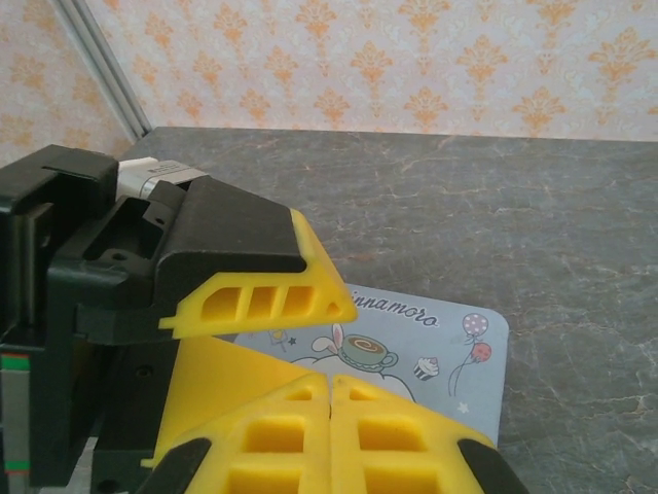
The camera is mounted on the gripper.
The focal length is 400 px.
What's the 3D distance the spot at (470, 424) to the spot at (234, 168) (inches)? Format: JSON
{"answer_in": 19}
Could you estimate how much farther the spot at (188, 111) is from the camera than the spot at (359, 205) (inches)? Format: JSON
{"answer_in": 10}
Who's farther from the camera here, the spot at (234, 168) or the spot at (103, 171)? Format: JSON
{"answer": "spot at (234, 168)"}
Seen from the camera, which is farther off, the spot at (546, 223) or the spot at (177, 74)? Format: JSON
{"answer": "spot at (177, 74)"}
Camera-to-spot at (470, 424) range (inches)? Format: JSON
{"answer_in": 8}
